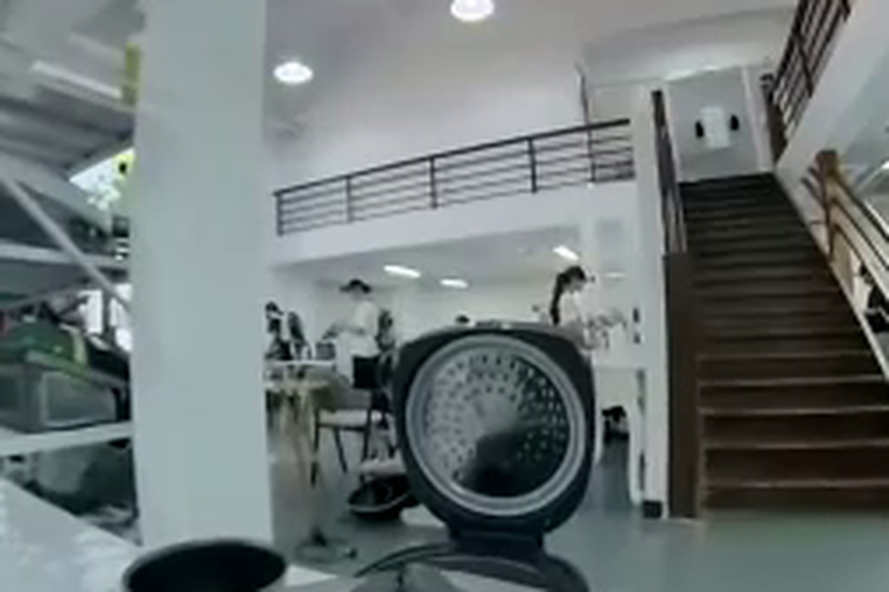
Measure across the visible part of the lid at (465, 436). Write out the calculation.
True size ~ 24.7 cm
Edges: (397, 436), (589, 436)
Size in the image = 589 - 397 = 192 px
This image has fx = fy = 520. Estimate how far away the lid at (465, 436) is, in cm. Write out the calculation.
Distance = focal length * true size / size in the image = 520 * 24.7 / 192 = 66.9 cm
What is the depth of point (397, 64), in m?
6.647
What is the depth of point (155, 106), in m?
1.191
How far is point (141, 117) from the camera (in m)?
1.213
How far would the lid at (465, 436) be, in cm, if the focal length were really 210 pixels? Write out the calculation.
Distance = focal length * true size / size in the image = 210 * 24.7 / 192 = 27.0 cm
